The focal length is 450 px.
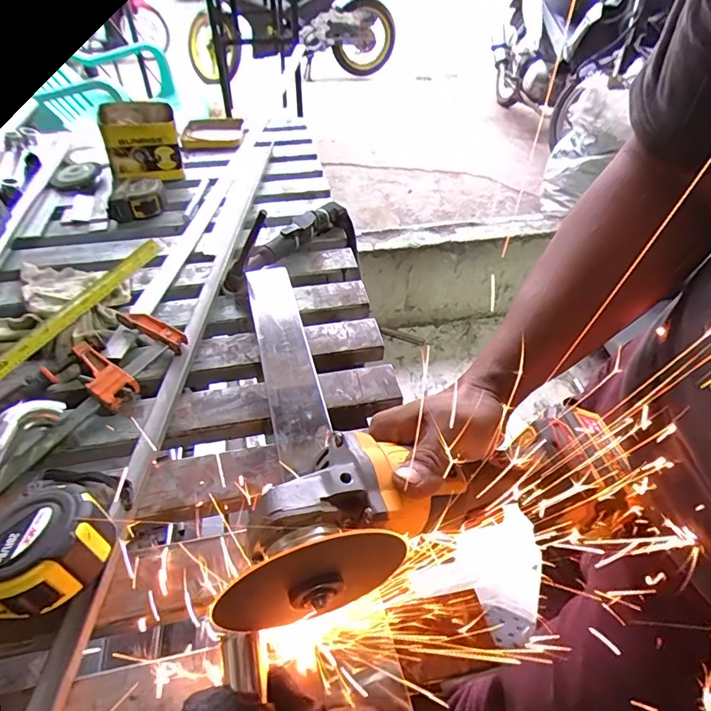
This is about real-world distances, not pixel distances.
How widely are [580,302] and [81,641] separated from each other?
0.422m

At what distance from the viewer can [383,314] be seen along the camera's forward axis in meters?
1.742

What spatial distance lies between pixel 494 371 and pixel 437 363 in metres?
1.321

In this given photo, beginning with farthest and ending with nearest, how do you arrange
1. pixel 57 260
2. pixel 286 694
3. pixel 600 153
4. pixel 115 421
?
pixel 600 153, pixel 57 260, pixel 115 421, pixel 286 694

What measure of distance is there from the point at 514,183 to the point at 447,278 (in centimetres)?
87.5

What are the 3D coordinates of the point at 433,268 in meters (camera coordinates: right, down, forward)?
(0.279, -0.312, 1.612)

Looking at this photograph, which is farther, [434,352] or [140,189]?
[434,352]

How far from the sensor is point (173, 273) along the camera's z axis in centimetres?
83.5

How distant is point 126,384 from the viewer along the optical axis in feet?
1.413

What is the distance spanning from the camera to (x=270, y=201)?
2.347 feet

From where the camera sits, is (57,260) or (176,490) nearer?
(176,490)

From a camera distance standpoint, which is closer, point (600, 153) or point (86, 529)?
point (86, 529)

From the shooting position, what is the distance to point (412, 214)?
189.4 cm

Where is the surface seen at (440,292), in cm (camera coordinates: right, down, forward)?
(31.9, -23.7, 169.6)

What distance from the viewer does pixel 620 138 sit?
1548mm

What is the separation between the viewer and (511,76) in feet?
7.595

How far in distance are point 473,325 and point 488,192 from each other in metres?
0.644

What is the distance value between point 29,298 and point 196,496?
0.337 m

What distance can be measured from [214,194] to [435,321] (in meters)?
1.156

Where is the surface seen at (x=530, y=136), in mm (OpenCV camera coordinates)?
(913, -1143, 2352)

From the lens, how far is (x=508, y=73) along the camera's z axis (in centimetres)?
232.8

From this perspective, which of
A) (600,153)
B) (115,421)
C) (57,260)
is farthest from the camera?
(600,153)

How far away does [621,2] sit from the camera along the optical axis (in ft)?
5.767
